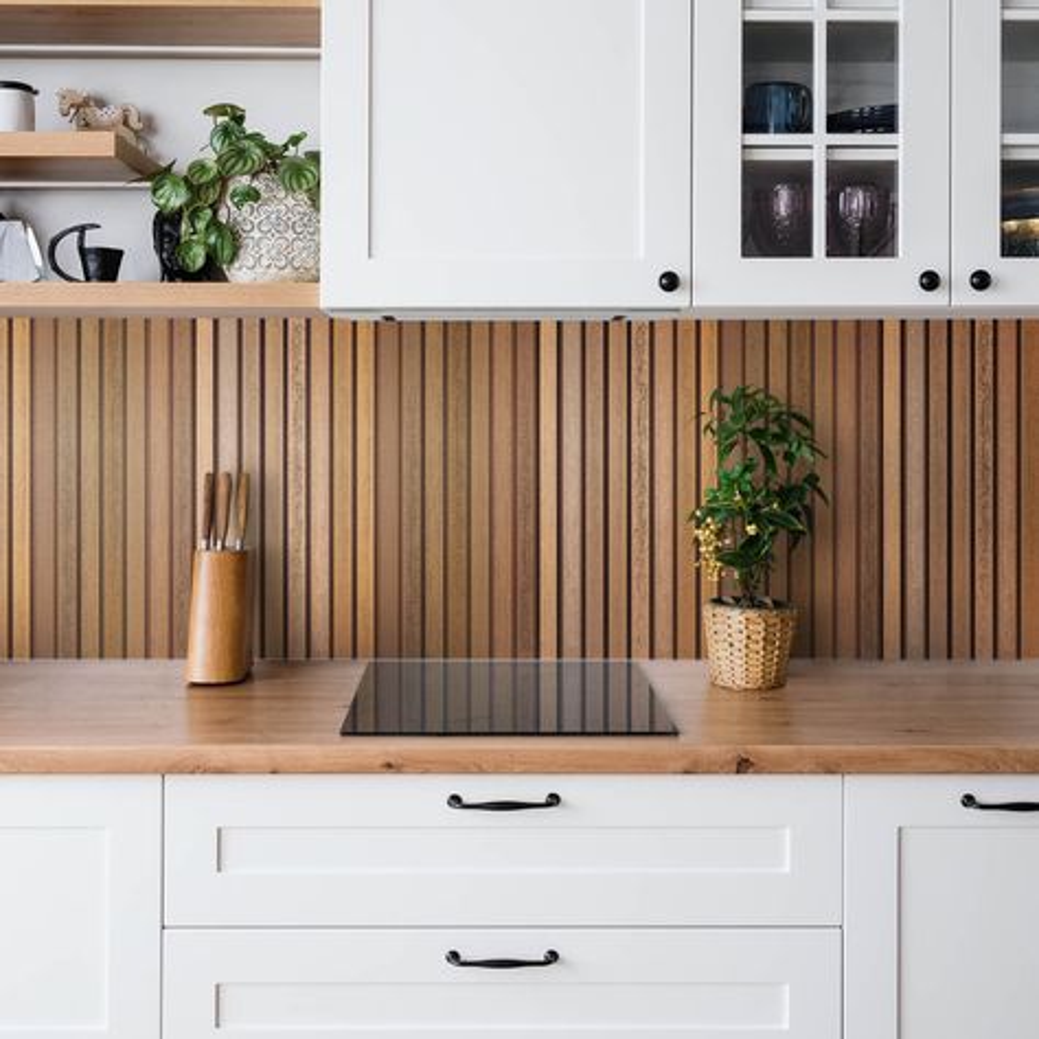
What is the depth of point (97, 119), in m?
2.352
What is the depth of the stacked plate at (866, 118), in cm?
209.8
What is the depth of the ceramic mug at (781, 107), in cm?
209.2
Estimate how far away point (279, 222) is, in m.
2.199
